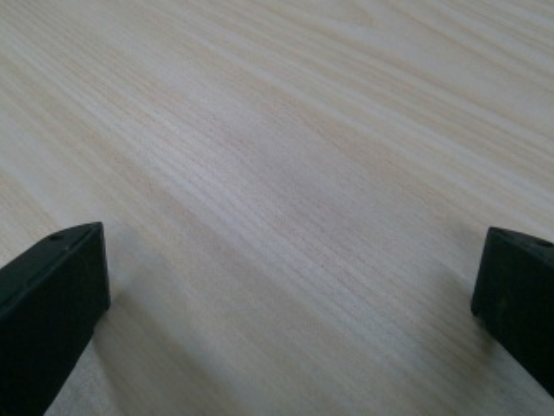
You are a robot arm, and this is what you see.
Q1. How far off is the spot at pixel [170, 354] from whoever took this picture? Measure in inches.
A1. From the viewpoint of this photo, the spot at pixel [170, 354] is 3.5 in away.

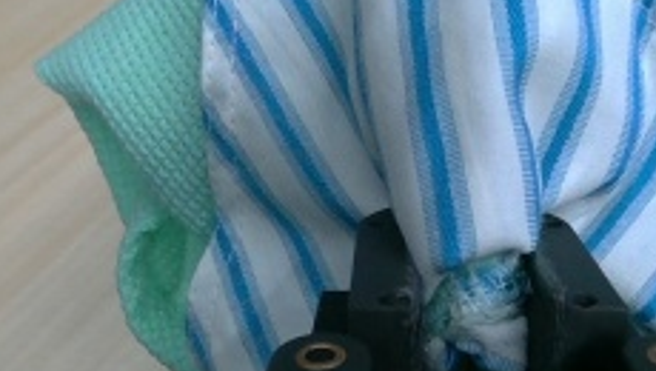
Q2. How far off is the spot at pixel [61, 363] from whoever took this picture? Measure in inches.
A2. From the viewpoint of this photo, the spot at pixel [61, 363] is 9.5 in away.

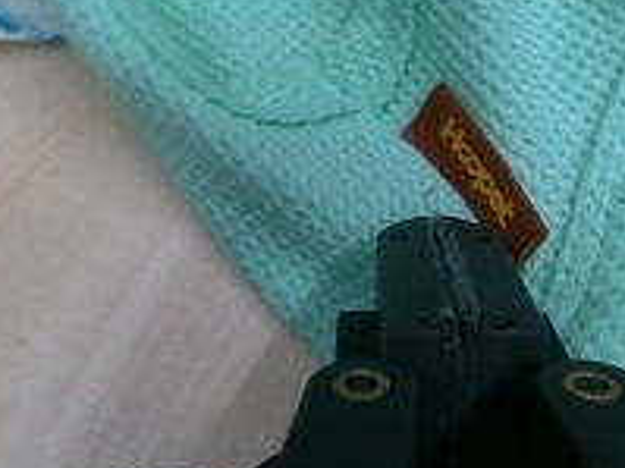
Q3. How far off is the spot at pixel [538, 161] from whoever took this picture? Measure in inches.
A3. From the viewpoint of this photo, the spot at pixel [538, 161] is 3.9 in away.

